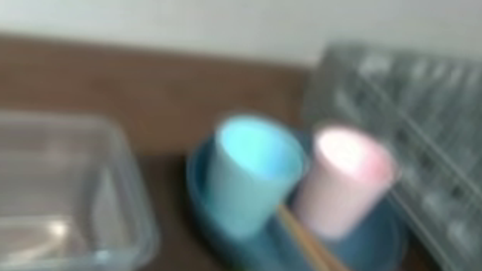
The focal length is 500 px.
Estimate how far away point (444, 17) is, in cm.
82.1
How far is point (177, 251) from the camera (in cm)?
42.3
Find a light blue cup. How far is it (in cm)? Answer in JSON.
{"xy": [233, 191], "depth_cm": 40.5}
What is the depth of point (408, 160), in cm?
50.6
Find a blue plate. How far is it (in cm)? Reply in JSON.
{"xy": [370, 250], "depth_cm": 44.7}
